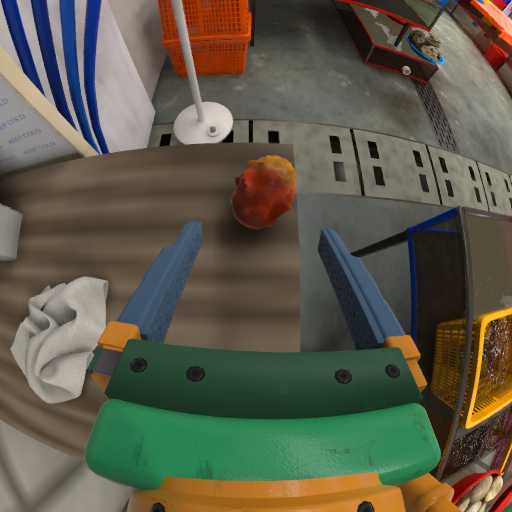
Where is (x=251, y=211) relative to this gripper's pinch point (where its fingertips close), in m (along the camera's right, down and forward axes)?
(-0.008, -0.030, 0.073)

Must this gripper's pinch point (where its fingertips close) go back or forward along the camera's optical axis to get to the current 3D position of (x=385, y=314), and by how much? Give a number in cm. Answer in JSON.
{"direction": "back", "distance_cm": 7.8}

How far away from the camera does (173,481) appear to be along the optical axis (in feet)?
0.095

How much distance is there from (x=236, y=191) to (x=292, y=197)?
0.060 meters

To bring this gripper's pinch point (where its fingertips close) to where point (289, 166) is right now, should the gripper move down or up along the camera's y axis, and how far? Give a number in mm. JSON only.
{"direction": "up", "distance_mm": 82}

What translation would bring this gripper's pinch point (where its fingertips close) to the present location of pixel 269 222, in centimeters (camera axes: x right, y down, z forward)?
(1.0, -2.1, 8.3)

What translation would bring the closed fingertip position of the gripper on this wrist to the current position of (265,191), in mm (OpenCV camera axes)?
(6, -50, 69)

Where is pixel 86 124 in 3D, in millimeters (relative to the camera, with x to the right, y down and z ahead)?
(-423, -328, 454)

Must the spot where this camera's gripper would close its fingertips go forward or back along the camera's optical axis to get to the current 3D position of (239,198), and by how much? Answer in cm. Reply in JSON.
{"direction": "forward", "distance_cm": 7.6}

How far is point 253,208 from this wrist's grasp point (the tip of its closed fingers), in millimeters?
79

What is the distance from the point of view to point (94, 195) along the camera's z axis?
28.7 centimetres

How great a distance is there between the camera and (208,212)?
29.0 centimetres

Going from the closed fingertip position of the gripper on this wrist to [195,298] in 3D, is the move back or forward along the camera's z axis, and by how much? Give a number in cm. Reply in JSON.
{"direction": "forward", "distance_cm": 10.7}

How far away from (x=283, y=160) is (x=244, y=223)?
0.079 meters

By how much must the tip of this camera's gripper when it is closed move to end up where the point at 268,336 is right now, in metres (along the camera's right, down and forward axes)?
(0.011, 0.105, 0.104)

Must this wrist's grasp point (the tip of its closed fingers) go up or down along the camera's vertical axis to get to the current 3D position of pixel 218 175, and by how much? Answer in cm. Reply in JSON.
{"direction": "up", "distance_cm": 8.7}

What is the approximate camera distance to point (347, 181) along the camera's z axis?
117.5 cm

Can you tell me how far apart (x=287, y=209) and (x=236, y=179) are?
0.064 meters

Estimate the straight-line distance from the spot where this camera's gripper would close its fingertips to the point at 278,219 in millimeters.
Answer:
130

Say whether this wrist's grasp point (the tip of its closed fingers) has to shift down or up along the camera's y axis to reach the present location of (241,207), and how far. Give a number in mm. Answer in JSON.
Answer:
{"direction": "up", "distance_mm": 35}
